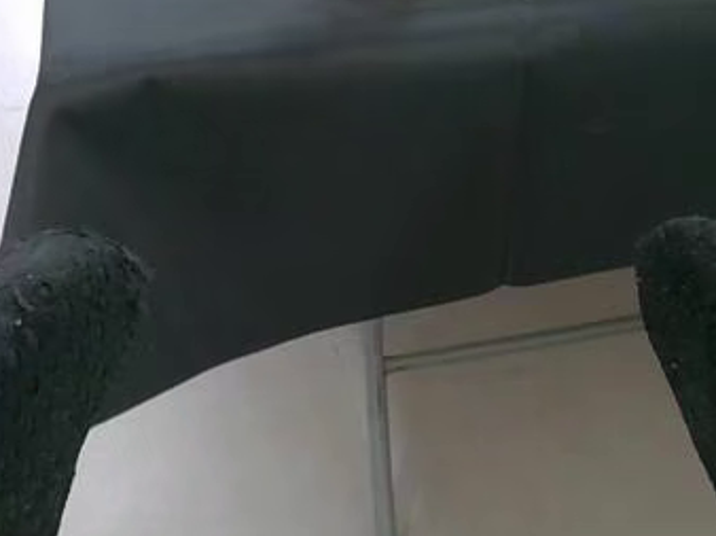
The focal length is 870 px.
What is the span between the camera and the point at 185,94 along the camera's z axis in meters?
0.26

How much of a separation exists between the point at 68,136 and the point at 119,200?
2.5cm

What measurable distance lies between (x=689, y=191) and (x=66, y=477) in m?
0.28

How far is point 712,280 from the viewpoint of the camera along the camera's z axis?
0.293 ft

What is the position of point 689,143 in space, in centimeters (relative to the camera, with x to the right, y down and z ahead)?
(11.4, -4.3, 30.0)

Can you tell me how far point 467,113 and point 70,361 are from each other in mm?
213

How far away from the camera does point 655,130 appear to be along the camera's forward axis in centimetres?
29.4

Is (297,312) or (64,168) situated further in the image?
(297,312)

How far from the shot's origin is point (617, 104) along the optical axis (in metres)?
0.28

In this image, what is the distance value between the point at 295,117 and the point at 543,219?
0.322 feet

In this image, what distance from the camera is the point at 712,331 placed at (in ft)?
0.29

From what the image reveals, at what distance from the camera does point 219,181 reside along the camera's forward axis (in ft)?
0.89

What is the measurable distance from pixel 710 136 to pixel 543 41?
7.3cm

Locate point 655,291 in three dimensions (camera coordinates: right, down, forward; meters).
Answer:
(0.034, 0.002, 0.101)

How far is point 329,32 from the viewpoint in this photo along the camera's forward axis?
0.877 ft

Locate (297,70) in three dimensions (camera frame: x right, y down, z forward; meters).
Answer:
(-0.019, -0.061, 0.261)

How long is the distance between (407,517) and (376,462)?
0.08 meters

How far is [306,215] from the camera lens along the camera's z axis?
0.28m

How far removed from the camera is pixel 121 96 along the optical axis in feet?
0.83
